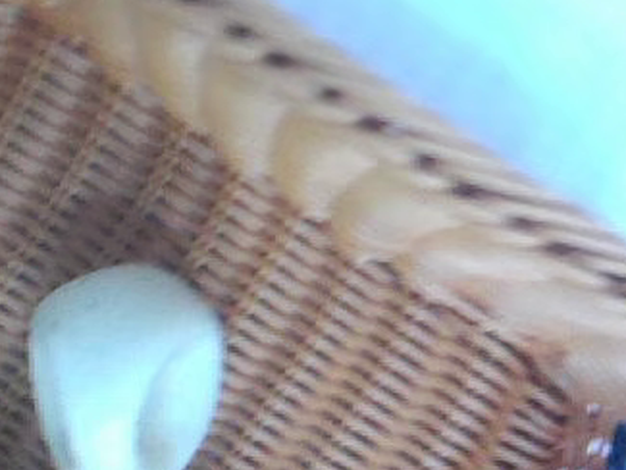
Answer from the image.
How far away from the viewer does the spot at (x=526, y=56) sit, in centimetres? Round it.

Its depth is about 29 cm.

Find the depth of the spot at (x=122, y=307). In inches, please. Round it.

Somewhere near 10 in.

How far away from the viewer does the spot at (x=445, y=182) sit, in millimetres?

206 mm.

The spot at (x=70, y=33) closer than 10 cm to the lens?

No.

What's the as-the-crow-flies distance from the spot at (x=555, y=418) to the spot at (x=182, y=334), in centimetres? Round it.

12 cm

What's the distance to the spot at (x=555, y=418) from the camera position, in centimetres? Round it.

Somewhere near 30 cm.

